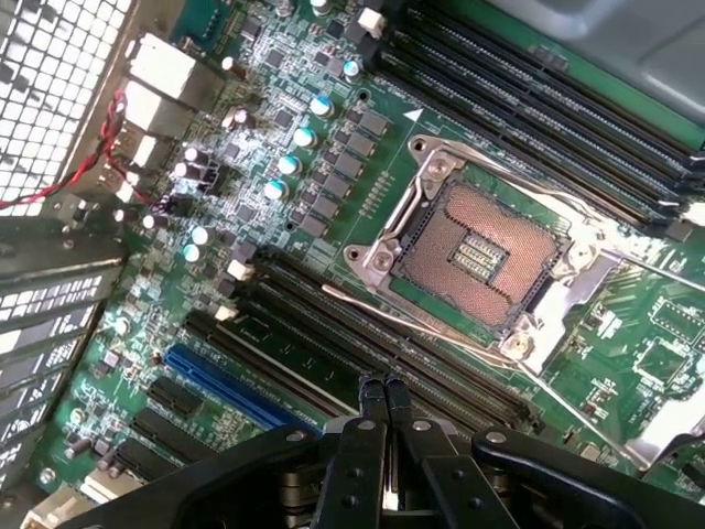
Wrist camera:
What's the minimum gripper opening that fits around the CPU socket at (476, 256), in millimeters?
Approx. 60 mm.
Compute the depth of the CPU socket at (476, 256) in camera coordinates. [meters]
Approx. 0.190 m.
